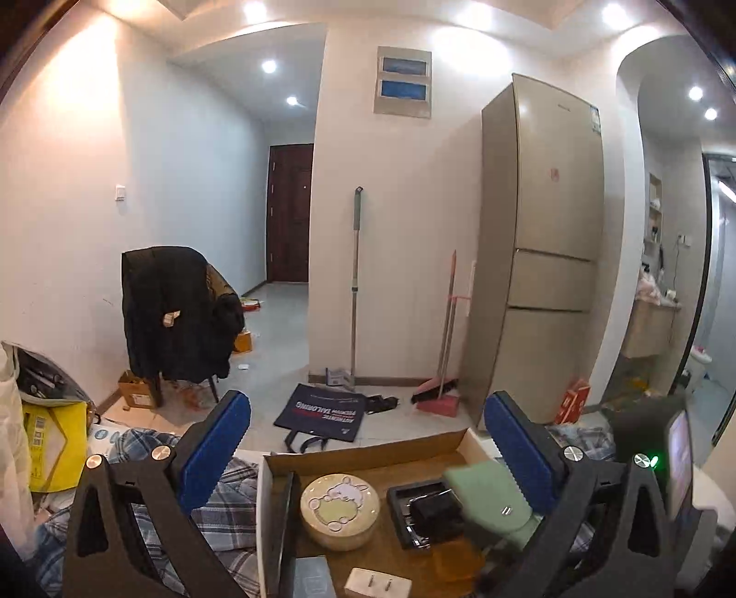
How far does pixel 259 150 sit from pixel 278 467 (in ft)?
13.701

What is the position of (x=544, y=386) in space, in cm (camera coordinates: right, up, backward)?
(92.0, -39.5, -122.7)

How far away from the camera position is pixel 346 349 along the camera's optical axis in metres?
1.691

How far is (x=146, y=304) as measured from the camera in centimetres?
101.0

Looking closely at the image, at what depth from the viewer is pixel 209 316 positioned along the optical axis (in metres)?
1.170

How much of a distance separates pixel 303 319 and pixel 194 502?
288.4 cm

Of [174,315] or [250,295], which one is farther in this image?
[250,295]

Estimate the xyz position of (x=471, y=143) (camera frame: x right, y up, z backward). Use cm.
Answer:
(59.0, 95.0, -132.9)

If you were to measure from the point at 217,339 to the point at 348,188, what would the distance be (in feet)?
3.379

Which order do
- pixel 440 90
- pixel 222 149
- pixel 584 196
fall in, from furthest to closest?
pixel 222 149 → pixel 440 90 → pixel 584 196

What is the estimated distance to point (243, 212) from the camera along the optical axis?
3.215m

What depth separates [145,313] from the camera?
1.015 m

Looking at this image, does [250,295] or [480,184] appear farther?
[250,295]

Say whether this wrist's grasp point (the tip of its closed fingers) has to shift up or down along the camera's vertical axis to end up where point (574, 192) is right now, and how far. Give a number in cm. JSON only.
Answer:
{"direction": "up", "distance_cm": 56.1}

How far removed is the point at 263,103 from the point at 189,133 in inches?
50.69

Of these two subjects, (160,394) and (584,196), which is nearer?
(584,196)

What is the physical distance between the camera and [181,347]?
1097 millimetres

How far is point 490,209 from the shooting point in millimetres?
1281

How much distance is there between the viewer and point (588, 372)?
1.311 metres

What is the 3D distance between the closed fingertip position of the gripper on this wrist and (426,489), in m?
0.204

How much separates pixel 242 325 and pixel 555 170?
1591 mm

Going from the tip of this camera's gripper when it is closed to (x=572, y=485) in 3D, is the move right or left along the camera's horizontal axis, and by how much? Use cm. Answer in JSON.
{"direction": "right", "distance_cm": 5.5}

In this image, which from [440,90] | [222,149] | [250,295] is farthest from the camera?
[250,295]

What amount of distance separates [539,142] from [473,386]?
127.5 centimetres

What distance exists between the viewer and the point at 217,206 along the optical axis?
2538mm

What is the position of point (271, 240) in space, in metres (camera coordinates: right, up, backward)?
(-1.484, 1.083, -4.093)

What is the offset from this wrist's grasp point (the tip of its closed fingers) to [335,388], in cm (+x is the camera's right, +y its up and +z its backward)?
(-20.0, -44.5, -156.5)
